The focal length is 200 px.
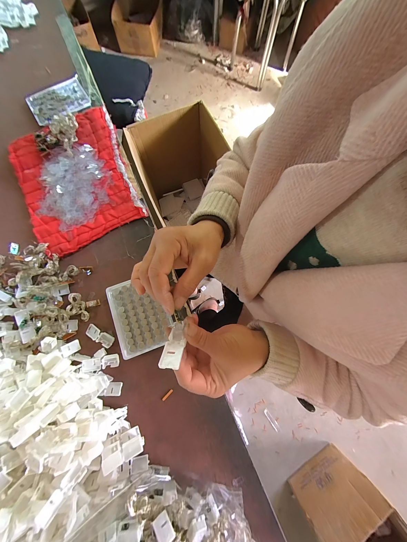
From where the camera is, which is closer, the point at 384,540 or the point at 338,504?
the point at 338,504

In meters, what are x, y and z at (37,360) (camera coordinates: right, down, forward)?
(-0.264, 0.142, 0.310)

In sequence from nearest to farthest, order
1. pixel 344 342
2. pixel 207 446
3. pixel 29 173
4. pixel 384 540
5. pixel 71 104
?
1. pixel 344 342
2. pixel 207 446
3. pixel 29 173
4. pixel 71 104
5. pixel 384 540

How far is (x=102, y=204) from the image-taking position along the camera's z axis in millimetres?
407

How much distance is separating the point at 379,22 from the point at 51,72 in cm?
72.8

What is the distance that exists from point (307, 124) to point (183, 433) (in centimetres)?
44.5

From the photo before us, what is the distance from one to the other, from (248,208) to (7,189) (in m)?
0.524

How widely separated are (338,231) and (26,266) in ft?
1.630

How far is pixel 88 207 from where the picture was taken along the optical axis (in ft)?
1.318

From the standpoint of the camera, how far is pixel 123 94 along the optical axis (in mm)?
902

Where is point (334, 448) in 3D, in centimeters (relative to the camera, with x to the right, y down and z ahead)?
(59.4, 81.1, 88.8)

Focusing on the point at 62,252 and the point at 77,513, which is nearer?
the point at 77,513

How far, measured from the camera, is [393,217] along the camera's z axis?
0.146 m

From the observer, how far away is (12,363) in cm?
31.2

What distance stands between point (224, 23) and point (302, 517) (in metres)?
2.920

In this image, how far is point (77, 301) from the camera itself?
0.356 metres

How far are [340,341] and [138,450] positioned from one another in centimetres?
31.9

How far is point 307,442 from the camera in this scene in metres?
0.945

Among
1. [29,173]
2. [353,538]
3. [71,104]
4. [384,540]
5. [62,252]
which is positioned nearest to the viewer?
[62,252]

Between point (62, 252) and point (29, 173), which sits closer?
point (62, 252)

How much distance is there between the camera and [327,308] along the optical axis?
20.4 centimetres

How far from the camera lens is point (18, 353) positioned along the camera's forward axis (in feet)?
1.090

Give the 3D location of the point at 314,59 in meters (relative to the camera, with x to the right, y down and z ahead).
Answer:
(0.093, -0.177, 0.163)
